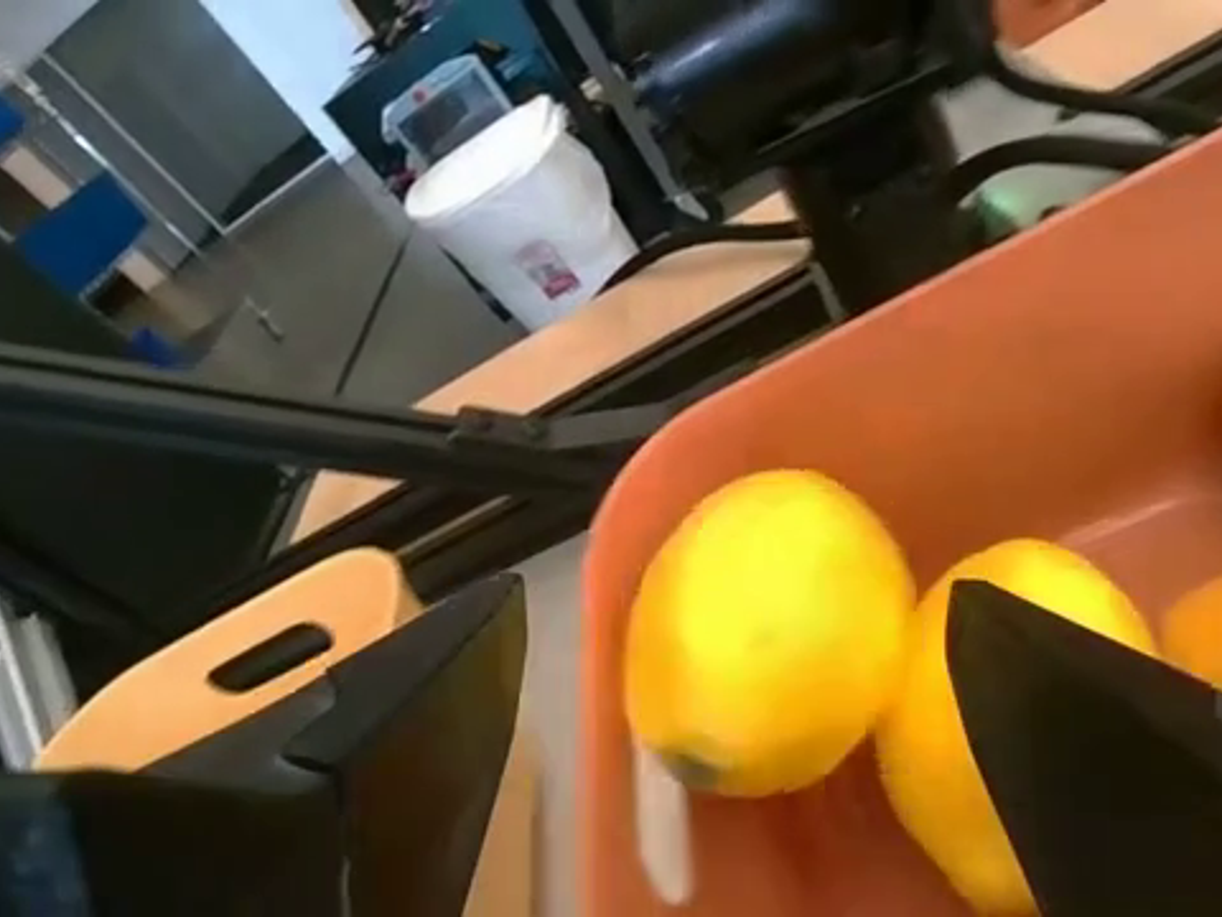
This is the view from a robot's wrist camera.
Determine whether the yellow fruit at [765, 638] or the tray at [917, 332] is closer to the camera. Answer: yellow fruit
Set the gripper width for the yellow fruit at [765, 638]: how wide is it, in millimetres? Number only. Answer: 60
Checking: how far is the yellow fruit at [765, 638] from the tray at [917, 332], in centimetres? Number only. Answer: 7.6
